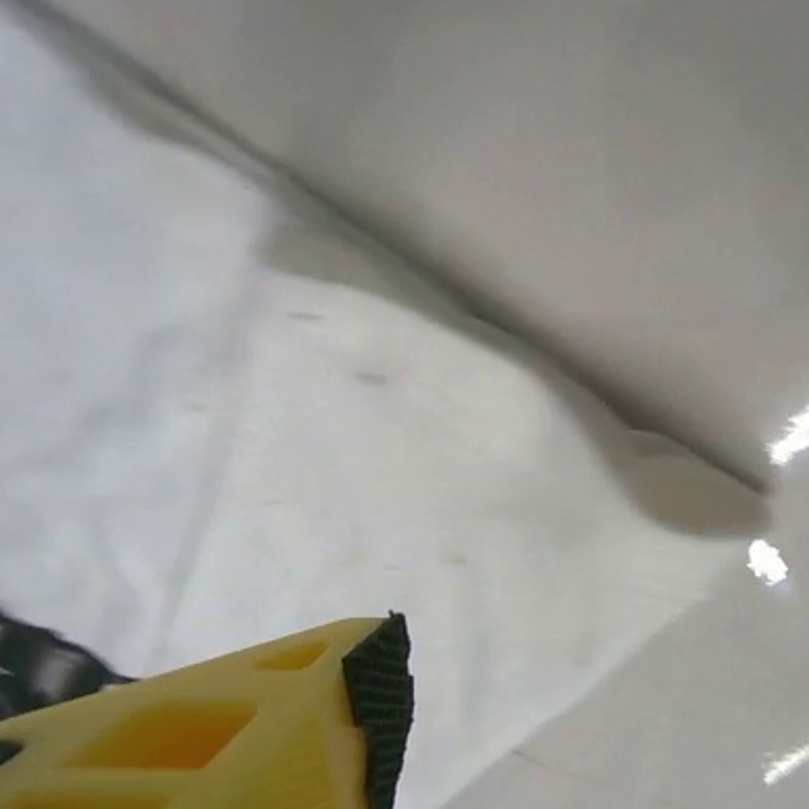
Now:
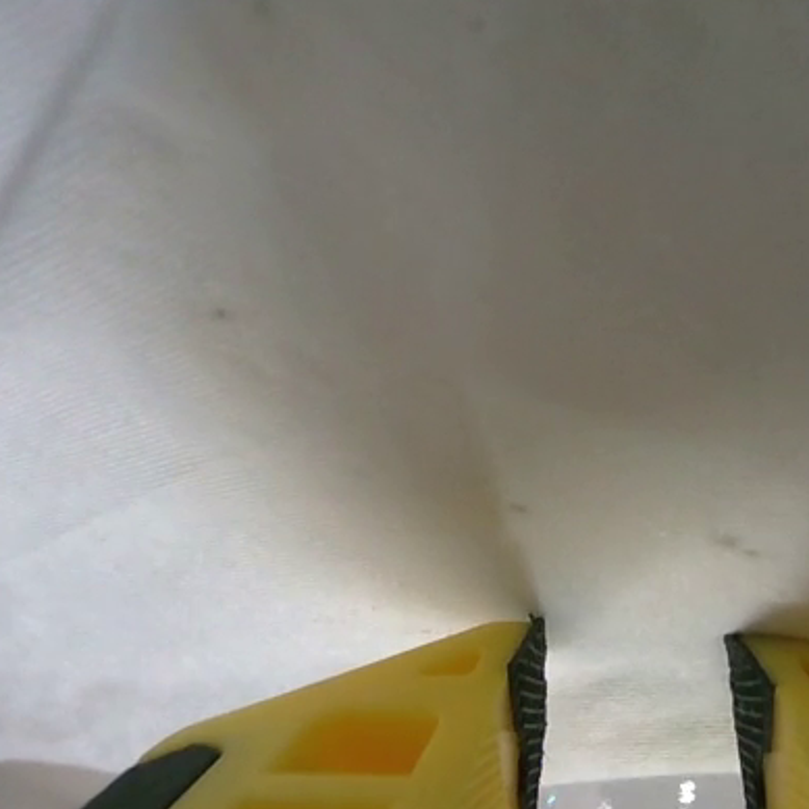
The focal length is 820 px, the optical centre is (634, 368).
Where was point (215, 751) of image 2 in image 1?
on the gripper
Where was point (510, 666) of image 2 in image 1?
on the gripper
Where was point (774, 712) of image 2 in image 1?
on the gripper
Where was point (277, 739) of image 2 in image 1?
on the gripper
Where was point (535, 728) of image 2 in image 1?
on the gripper
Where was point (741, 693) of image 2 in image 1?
on the gripper
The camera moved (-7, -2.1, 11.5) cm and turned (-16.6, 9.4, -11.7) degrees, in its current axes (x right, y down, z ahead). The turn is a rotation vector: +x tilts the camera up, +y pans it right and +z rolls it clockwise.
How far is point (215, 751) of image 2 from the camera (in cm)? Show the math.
Same point in image 1: it moves with the camera, so can't triangulate
Depth by eye ≈ 6.3 cm
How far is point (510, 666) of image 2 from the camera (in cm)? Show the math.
Same point in image 1: it moves with the camera, so can't triangulate
Depth by eye ≈ 7.8 cm
